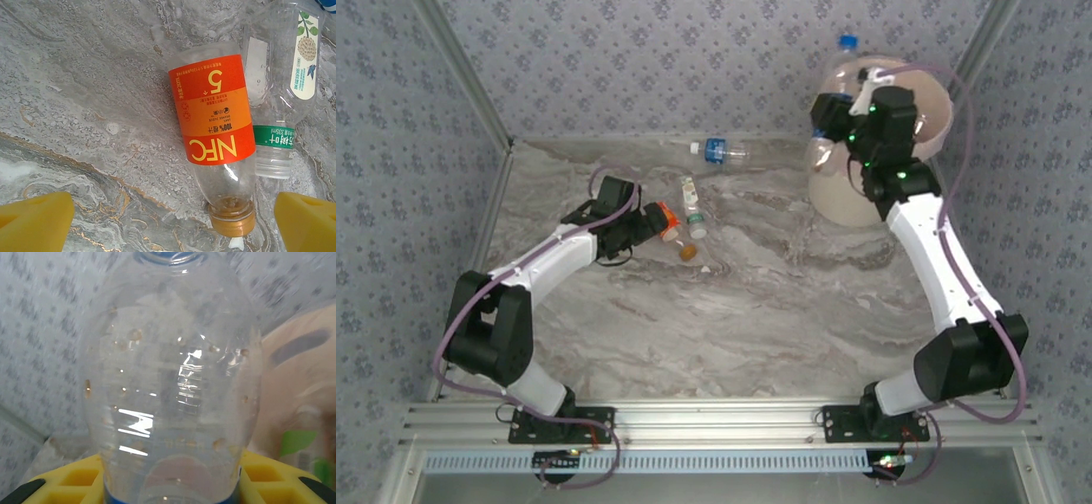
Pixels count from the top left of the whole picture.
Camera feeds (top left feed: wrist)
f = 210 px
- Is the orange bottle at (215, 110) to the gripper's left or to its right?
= right
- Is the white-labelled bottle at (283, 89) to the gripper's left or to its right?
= right
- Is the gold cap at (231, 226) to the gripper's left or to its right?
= right
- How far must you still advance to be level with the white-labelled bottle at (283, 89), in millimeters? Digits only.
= 106
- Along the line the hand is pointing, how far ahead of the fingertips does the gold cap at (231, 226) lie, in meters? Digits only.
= 0.051
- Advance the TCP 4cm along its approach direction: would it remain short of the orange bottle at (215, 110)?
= yes
